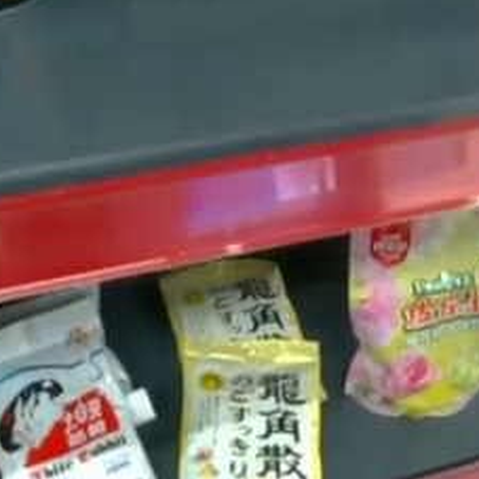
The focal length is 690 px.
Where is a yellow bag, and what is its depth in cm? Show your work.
Position in the image: (247, 410)
Edge pixels: (181, 432), (319, 438)
Size in the image = sqrt((319 - 181)**2 + (438 - 432)**2) = 138 px
Actual size ~ 12.3 cm
Distance = focal length * actual size / size in the image = 690 * 12.3 / 138 = 61.5 cm
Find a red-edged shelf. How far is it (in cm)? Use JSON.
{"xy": [266, 64], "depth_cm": 32.4}
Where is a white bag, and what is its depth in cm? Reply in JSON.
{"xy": [47, 433], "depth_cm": 60.4}
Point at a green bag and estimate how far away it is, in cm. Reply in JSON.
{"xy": [439, 315], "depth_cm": 59.6}
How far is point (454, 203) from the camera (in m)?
0.311
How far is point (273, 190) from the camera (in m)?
0.287
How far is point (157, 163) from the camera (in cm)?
27.6
